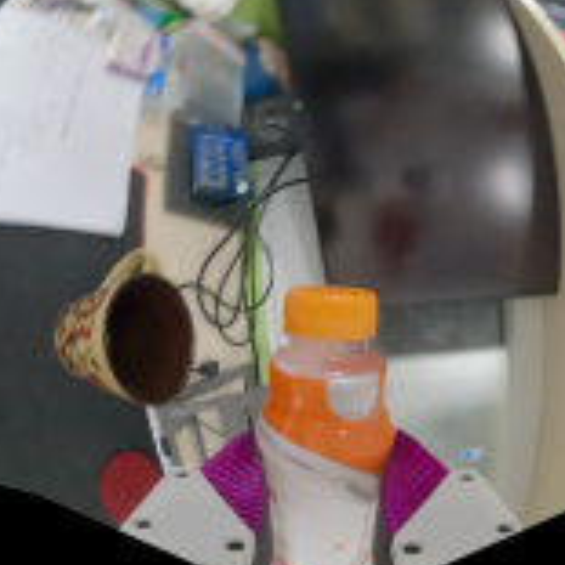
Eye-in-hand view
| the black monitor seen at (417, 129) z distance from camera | 318 millimetres. |
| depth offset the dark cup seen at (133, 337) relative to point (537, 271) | -52 millimetres. |
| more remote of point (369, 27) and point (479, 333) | Point (479, 333). |
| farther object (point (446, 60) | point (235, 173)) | Point (235, 173). |
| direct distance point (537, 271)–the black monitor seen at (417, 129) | 233 millimetres. |
